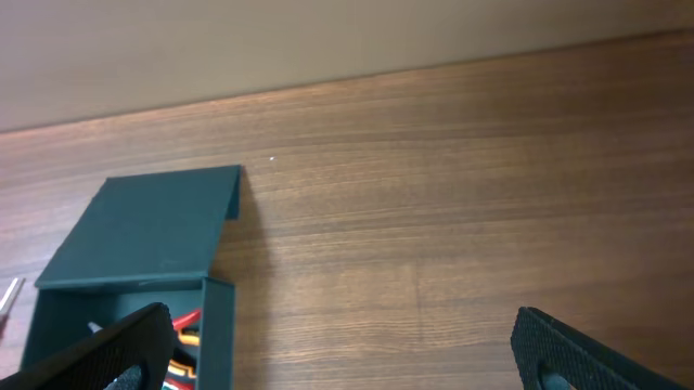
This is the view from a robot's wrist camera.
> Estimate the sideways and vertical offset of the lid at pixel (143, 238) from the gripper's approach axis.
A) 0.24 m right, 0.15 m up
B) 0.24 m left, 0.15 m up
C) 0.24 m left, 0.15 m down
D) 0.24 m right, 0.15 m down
C
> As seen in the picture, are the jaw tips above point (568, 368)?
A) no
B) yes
B
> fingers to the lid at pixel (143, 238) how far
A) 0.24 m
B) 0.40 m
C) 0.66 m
B
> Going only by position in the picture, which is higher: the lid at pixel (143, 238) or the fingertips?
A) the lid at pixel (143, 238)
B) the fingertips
A
